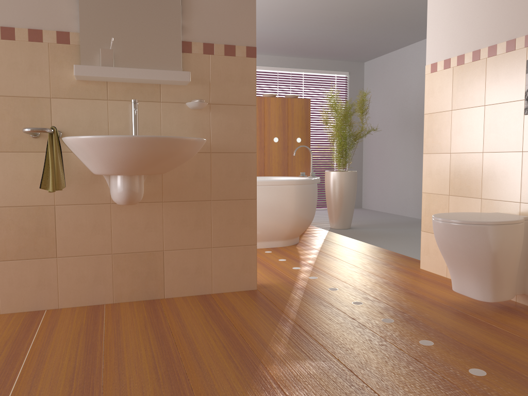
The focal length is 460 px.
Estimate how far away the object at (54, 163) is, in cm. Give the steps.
Endpoints: (54, 126), (43, 189)
Physical size ~ 29.7 cm
Size in the image = sqrt((54 - 43)**2 + (189 - 126)**2) = 64 px
Depth = focal length * physical size / size in the image = 460 * 29.7 / 64 = 213.5 cm
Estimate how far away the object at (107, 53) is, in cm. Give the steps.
Endpoints: (112, 37), (112, 66)
Physical size ~ 14.4 cm
Size in the image = 66 - 37 = 29 px
Depth = focal length * physical size / size in the image = 460 * 14.4 / 29 = 228.4 cm
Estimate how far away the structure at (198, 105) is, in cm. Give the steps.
Endpoints: (186, 104), (207, 105)
Physical size ~ 11.4 cm
Size in the image = sqrt((207 - 186)**2 + (105 - 104)**2) = 21 px
Depth = focal length * physical size / size in the image = 460 * 11.4 / 21 = 249.7 cm
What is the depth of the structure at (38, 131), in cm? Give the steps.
Endpoints: (23, 132), (61, 132)
Physical size ~ 17.3 cm
Size in the image = 61 - 23 = 38 px
Depth = focal length * physical size / size in the image = 460 * 17.3 / 38 = 209.4 cm
